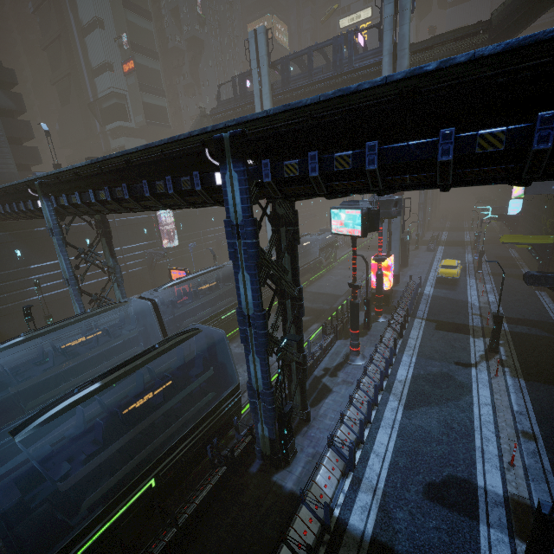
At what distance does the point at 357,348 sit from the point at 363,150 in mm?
13423

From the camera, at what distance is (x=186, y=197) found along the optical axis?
31.3 feet

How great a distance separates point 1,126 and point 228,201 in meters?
39.0

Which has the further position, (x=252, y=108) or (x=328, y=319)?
(x=252, y=108)

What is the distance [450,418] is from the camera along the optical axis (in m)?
12.5

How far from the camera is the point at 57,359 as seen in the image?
13961mm

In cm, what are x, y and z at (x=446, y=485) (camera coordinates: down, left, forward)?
(736, -598, 979)

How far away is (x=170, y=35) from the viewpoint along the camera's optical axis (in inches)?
2314

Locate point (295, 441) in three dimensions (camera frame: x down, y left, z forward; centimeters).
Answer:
(715, -81, 1201)

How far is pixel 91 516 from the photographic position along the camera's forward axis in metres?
7.81

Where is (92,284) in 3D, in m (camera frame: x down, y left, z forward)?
(0.78, 19.62, 29.41)

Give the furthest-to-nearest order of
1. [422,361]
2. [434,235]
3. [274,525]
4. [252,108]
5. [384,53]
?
1. [434,235]
2. [252,108]
3. [384,53]
4. [422,361]
5. [274,525]

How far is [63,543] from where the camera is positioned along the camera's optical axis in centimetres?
723

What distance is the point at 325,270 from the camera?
132 feet

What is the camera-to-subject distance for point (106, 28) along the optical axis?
46.1 m

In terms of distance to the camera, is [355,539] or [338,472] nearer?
[355,539]

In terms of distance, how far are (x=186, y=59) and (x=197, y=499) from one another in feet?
258

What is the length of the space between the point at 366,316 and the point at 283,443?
39.4 ft

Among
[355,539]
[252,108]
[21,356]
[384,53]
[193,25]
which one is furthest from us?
[193,25]

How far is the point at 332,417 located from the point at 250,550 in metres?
6.03

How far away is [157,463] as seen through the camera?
9.46 m

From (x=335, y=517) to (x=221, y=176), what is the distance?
11.5 m

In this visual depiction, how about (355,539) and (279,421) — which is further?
(279,421)
